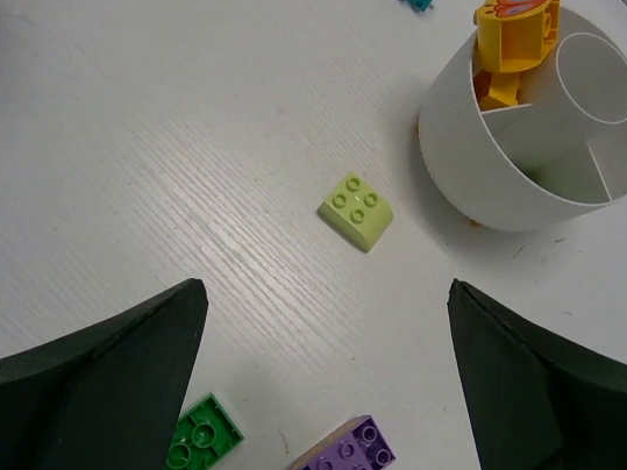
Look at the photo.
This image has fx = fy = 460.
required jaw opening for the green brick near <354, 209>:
1.8 in.
